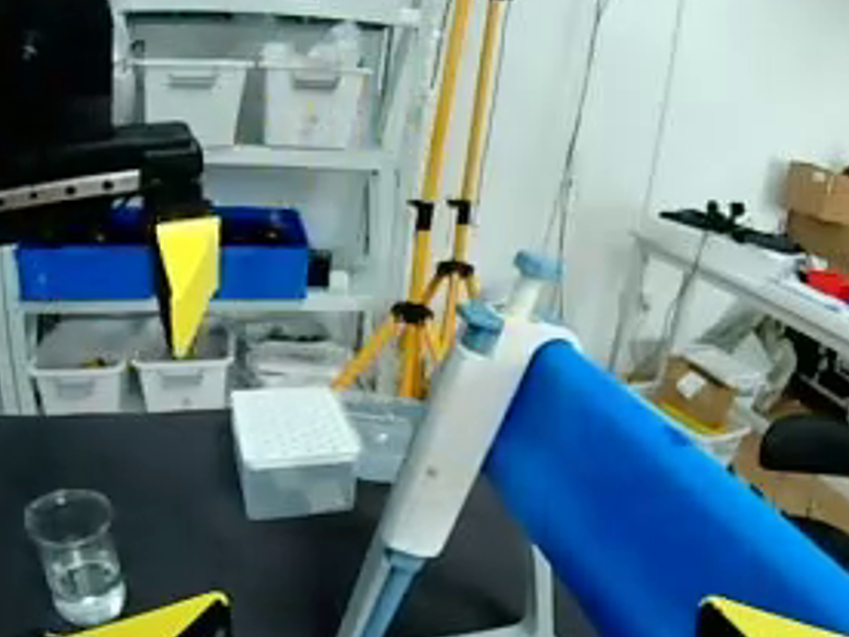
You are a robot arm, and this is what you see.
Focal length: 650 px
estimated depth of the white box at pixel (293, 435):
22.3 inches.
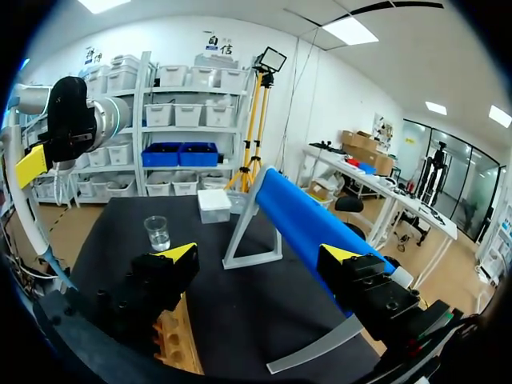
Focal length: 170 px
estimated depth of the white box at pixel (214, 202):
22.3 inches.
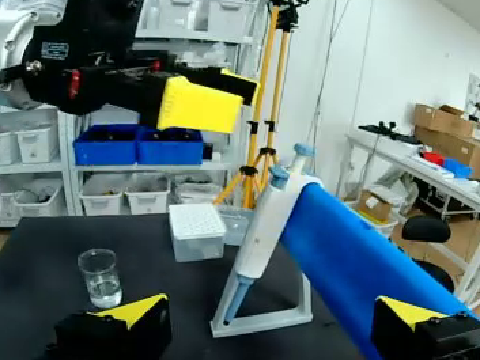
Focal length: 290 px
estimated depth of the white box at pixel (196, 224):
22.3 inches.
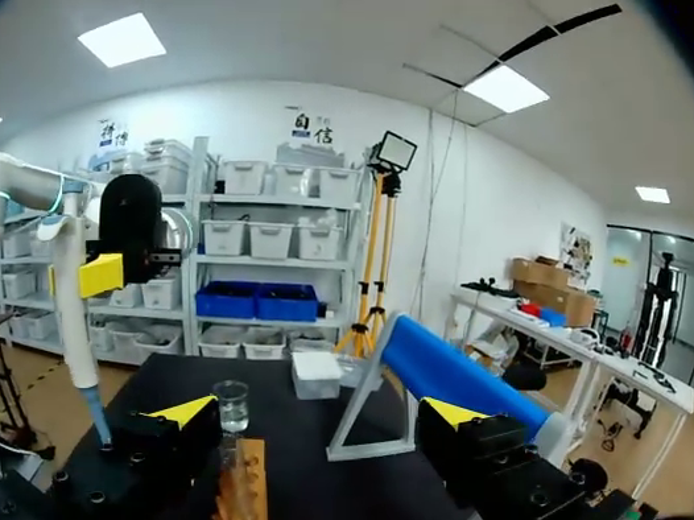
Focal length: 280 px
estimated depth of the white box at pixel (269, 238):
68.1 inches.
